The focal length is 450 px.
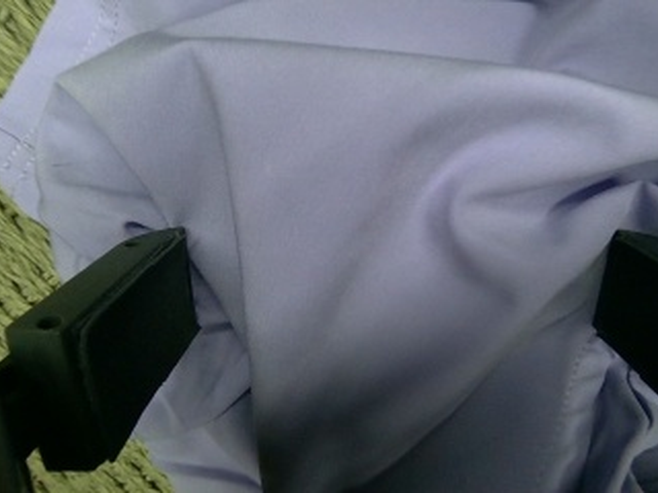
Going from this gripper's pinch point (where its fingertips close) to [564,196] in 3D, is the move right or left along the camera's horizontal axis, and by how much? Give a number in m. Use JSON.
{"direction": "right", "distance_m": 0.033}

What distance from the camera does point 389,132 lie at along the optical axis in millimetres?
92

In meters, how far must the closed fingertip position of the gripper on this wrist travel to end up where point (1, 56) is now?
0.152

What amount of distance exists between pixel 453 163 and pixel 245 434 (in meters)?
0.085

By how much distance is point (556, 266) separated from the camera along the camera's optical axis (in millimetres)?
92

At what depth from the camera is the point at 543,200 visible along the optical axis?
0.094m

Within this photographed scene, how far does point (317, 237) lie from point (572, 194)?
0.186ft

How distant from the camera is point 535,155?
0.296 feet

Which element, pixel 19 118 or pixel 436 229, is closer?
pixel 436 229

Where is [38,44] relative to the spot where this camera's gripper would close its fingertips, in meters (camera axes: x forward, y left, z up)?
(0.040, 0.114, 0.073)

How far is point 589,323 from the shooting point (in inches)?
3.86

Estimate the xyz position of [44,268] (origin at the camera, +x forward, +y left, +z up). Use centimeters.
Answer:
(16.2, 9.9, -0.8)

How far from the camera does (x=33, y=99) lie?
151 mm

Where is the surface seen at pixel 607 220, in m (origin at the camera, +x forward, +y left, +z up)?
(0.092, -0.060, 0.006)

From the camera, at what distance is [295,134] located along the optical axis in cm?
9.4

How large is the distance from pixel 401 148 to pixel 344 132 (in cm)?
1.2

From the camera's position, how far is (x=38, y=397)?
0.064m

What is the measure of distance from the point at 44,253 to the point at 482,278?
0.147 meters

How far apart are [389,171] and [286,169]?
22mm

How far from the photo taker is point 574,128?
88 millimetres

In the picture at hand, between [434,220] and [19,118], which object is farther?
[19,118]

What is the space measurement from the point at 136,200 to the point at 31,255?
0.078 m

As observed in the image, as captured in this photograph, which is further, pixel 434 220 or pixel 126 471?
pixel 126 471

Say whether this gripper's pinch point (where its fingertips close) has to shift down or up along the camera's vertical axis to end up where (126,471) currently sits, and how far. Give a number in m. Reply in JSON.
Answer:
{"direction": "down", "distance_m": 0.075}

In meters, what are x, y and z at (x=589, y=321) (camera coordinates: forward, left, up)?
(0.098, -0.060, -0.017)
